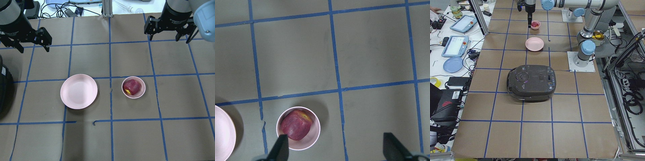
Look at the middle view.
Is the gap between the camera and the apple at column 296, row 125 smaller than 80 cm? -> yep
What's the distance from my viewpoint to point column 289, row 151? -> 47.9 cm
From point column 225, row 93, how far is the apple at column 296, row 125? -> 24.5 cm
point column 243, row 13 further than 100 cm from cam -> nope
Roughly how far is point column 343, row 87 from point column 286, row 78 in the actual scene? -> 17.7 cm
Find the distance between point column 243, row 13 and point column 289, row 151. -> 44.3 cm
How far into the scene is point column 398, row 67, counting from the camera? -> 47.7 cm
